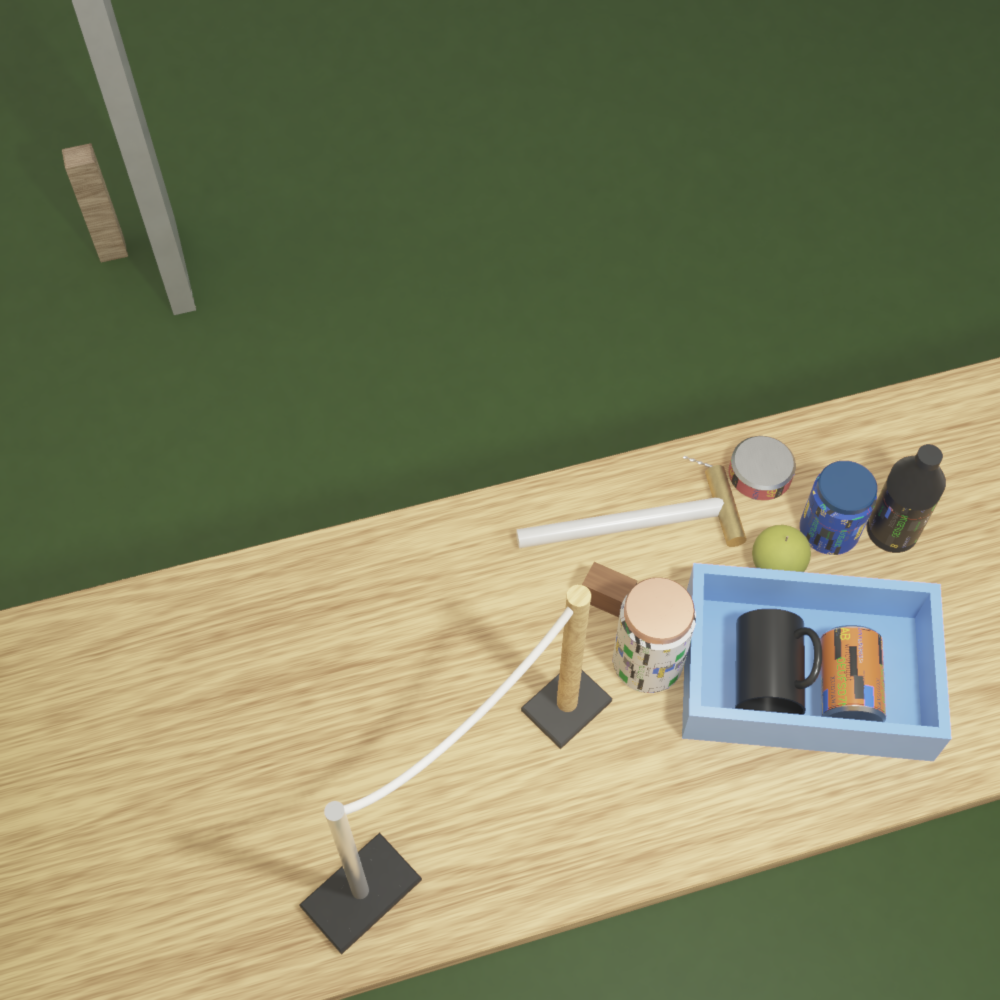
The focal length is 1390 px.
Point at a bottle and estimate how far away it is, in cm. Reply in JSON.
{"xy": [907, 500], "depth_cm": 169.6}
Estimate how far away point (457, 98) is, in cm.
336.9
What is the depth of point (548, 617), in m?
1.756
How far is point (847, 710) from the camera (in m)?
1.618
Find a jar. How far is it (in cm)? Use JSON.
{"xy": [653, 635], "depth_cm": 157.6}
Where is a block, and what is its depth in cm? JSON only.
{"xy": [607, 588], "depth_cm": 172.7}
